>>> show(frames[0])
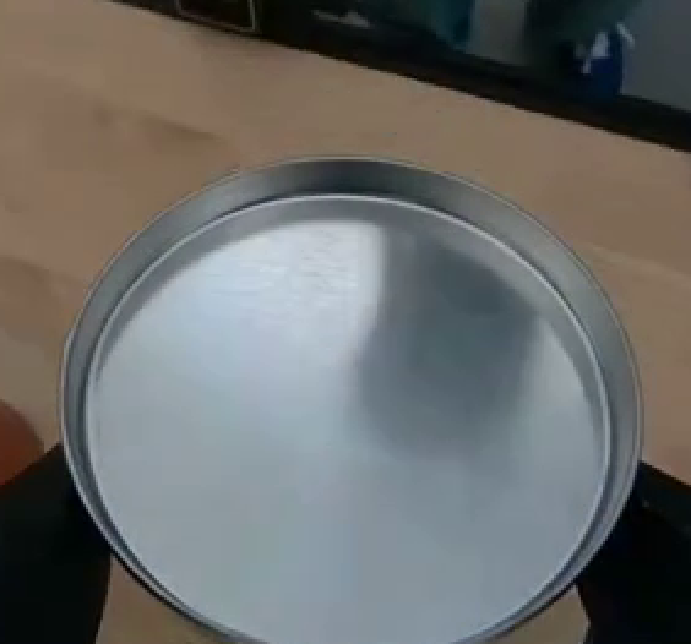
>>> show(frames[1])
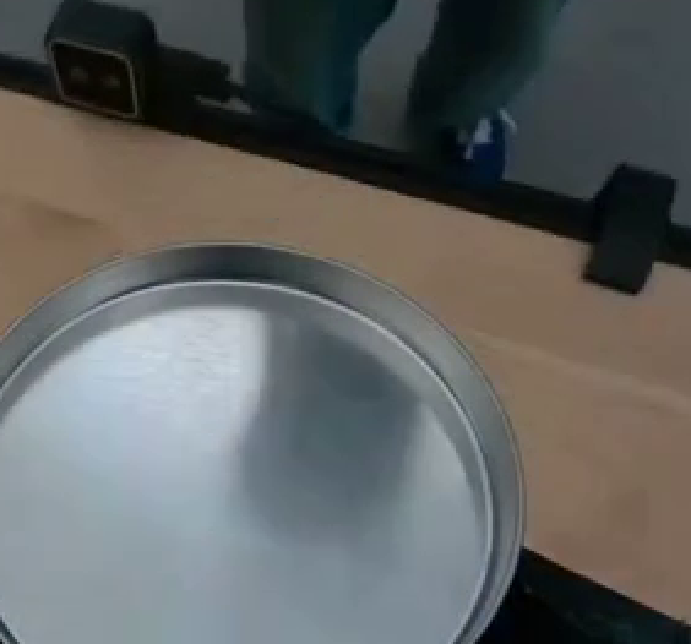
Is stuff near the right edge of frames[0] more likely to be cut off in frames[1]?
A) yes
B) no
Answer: B)
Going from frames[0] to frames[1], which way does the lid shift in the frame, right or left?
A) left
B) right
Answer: A)
